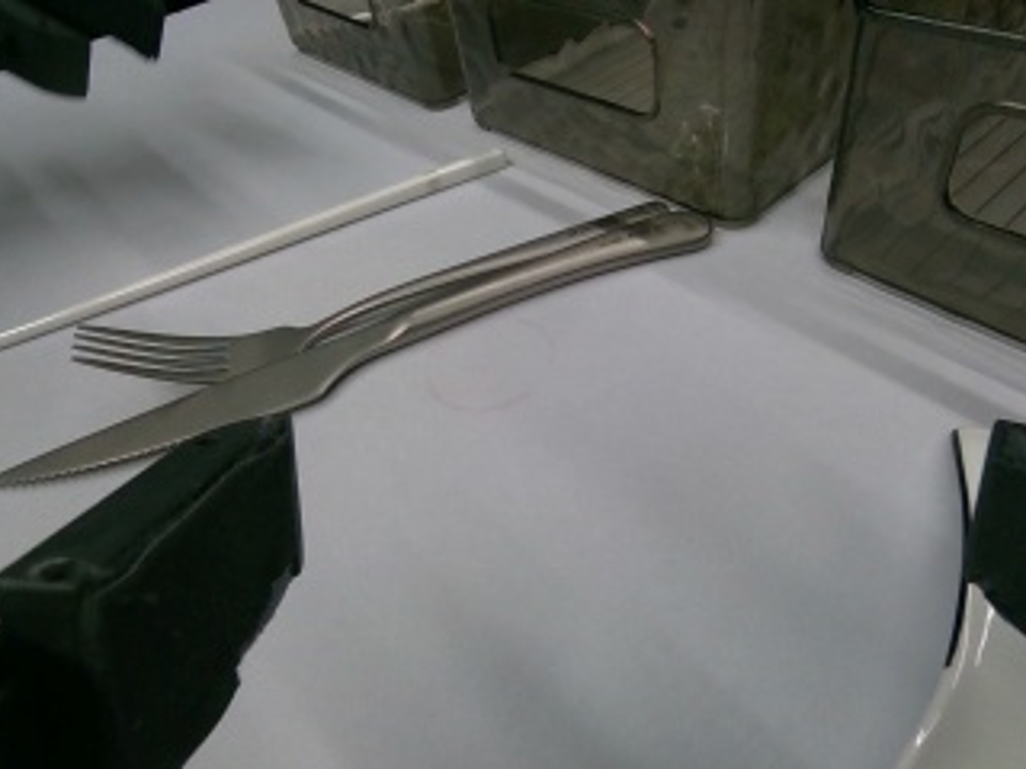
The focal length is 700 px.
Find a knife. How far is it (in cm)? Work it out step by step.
Location: (283, 386)
Edges: (30, 482), (700, 215)
Size in the image = √((700 − 30)² + (482 − 215)²) = 721 px
Real size ≈ 22.3 cm
Distance from the camera = focal length × real size ÷ size in the image = 700 × 22.3 ÷ 721 = 21.7 cm
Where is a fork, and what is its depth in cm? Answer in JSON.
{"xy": [181, 360], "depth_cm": 22.5}
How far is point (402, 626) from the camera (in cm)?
15.7
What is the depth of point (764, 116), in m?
0.217
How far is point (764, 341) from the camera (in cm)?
19.8
